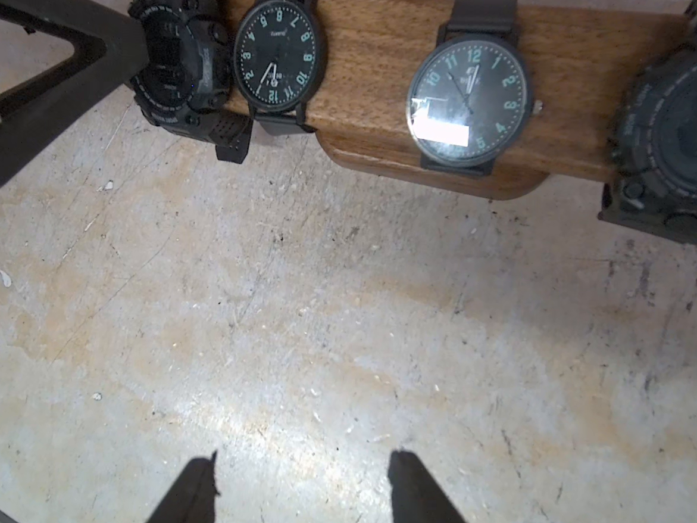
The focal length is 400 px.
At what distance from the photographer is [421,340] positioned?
22.8cm

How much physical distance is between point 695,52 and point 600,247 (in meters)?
0.107

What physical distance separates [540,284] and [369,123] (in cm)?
12.3

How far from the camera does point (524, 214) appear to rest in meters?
0.224

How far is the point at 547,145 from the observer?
15.0 cm

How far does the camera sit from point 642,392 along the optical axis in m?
0.208

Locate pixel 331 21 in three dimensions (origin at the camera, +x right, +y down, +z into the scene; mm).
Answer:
(-8, -89, 161)

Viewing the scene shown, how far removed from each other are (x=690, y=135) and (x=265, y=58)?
143 millimetres

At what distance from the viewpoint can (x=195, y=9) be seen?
0.511 ft

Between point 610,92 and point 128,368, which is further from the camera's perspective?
point 128,368

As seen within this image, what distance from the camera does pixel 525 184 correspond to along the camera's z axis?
0.203 metres

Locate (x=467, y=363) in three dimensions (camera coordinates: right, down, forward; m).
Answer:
(0.061, 0.051, 0.223)

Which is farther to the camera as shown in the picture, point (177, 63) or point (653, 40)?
point (177, 63)

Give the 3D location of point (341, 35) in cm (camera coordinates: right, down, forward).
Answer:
(-0.4, -8.4, 16.1)

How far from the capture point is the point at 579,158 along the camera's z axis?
15.0 centimetres

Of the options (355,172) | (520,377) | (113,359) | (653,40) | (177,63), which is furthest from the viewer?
(113,359)

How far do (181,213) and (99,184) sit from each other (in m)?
0.078

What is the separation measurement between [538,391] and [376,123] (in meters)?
0.149

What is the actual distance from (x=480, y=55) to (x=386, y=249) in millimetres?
115

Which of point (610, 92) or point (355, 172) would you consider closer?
point (610, 92)

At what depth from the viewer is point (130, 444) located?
0.256 m

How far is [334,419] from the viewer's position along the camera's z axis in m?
0.233

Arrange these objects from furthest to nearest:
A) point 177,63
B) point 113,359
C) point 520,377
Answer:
point 113,359
point 520,377
point 177,63
